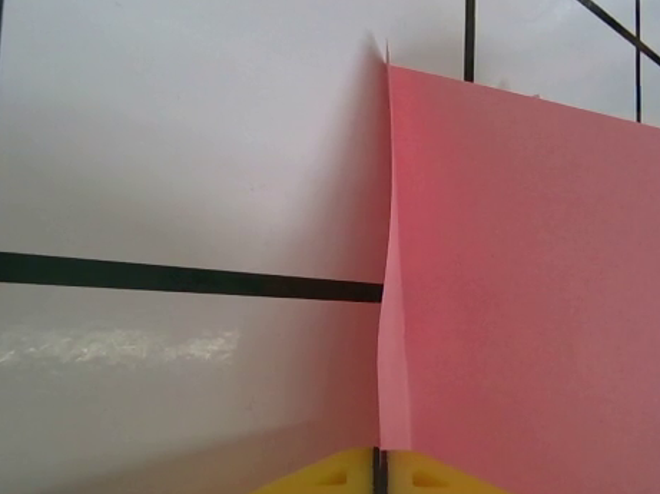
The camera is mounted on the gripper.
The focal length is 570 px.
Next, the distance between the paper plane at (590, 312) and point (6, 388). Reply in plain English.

The 3D distance between the paper plane at (590, 312) and point (6, 388) comes to 99 millimetres.

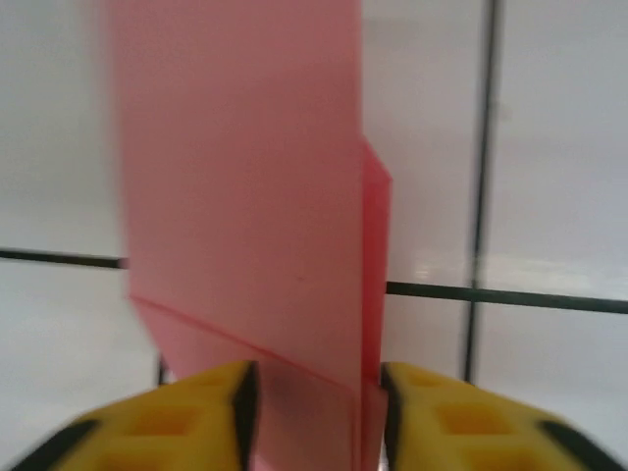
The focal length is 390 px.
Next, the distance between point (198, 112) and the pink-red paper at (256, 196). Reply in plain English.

The 3D distance between point (198, 112) and the pink-red paper at (256, 196) comes to 34 millimetres.

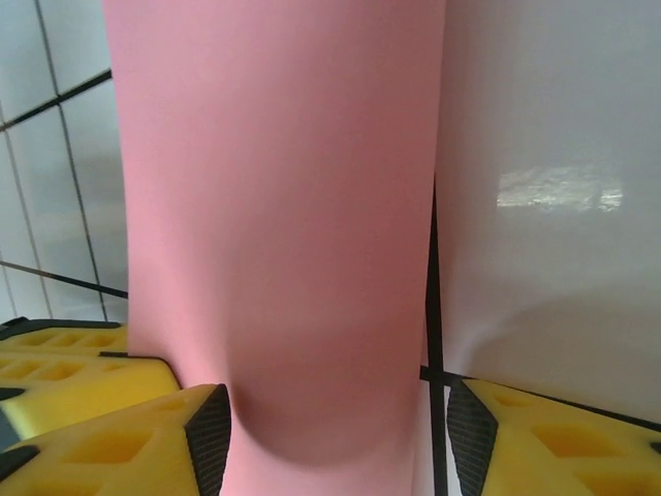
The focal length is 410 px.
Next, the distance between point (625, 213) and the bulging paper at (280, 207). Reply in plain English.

The 3D distance between point (625, 213) and the bulging paper at (280, 207) comes to 69 millimetres.

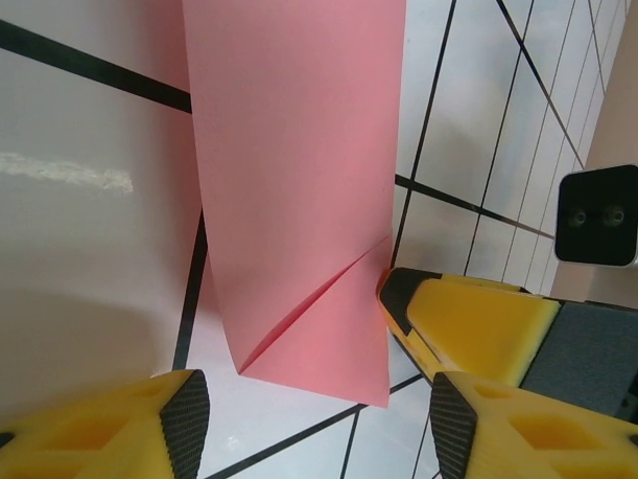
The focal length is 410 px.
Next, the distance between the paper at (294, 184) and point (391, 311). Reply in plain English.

The 3D distance between the paper at (294, 184) and point (391, 311) comes to 68 millimetres.

